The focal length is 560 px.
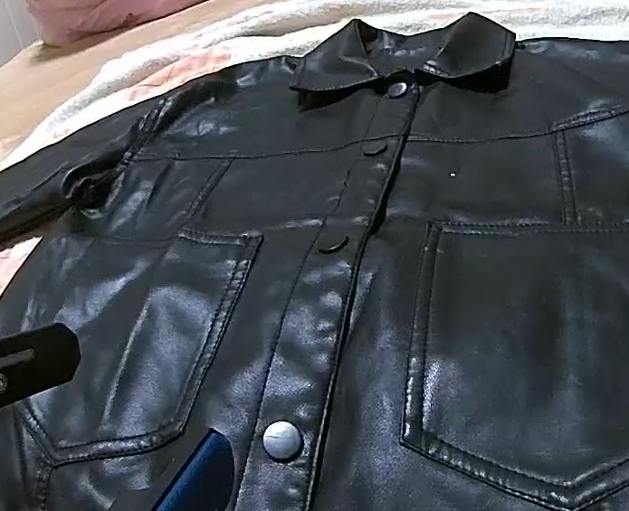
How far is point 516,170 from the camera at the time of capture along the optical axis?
30.7 centimetres

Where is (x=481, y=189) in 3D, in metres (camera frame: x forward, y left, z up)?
(0.305, -0.094, 0.038)

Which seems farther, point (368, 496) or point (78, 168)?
point (78, 168)

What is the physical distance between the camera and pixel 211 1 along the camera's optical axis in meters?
1.084

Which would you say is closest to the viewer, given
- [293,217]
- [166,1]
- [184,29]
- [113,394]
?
[113,394]

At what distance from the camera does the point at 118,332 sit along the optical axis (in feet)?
0.920

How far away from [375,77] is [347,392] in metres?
0.294

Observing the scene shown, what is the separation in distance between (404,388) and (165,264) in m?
0.165

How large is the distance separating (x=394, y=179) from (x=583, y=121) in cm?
12.7

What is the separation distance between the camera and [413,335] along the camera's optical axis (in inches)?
9.15

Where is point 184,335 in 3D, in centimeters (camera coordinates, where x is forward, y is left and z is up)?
(27.0, 6.6, -3.9)

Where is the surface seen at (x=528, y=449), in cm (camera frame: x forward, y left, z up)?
(18.0, -7.5, -7.1)

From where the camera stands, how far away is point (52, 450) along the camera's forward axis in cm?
22.8

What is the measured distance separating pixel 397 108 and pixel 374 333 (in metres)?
0.215

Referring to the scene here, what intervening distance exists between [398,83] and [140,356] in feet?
0.953

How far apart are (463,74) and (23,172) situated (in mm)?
421

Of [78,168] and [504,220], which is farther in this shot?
[78,168]

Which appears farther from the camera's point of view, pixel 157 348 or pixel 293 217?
pixel 293 217

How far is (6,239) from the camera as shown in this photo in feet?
1.370

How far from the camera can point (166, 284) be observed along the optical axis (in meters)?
0.301

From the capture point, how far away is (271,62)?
0.500 meters

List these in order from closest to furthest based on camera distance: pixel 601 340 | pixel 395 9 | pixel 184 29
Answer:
pixel 601 340 → pixel 395 9 → pixel 184 29

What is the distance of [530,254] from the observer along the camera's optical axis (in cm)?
25.1
